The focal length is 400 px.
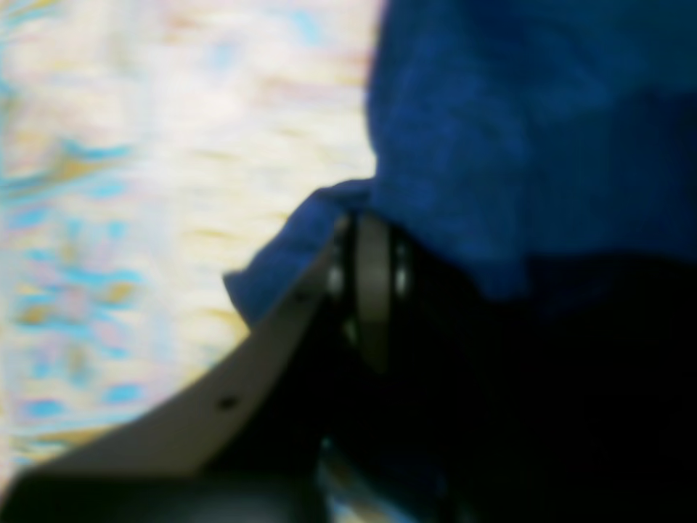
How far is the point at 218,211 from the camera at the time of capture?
0.403ft

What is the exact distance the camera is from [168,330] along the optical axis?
13.2 cm

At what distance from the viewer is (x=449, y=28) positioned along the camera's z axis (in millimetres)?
96

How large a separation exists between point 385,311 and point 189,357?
72mm

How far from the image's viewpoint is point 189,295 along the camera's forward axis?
12.8 centimetres

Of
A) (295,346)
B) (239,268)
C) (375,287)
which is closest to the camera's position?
(295,346)

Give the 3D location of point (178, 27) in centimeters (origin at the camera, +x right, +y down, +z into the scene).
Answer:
(-5.0, -6.9, 12.1)

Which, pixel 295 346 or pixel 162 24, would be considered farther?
pixel 162 24

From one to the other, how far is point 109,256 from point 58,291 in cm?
2.5

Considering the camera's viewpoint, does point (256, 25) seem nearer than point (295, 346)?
No

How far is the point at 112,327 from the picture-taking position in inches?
5.42

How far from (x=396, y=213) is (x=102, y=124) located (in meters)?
0.100

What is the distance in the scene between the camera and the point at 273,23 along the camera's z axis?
11.3 cm

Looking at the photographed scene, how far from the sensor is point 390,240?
0.095 meters

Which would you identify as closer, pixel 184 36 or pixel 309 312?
pixel 309 312

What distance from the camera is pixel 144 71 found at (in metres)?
0.126

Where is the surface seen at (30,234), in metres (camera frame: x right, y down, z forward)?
(-0.108, -0.009, 0.144)

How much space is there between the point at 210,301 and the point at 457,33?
0.334 ft

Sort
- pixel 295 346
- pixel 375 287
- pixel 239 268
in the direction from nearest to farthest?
1. pixel 295 346
2. pixel 375 287
3. pixel 239 268

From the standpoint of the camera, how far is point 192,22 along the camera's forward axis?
0.120m

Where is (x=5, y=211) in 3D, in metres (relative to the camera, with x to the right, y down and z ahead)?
(-0.118, -0.017, 0.146)

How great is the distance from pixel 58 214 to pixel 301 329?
0.112 metres

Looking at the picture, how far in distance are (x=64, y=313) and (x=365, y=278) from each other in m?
0.112
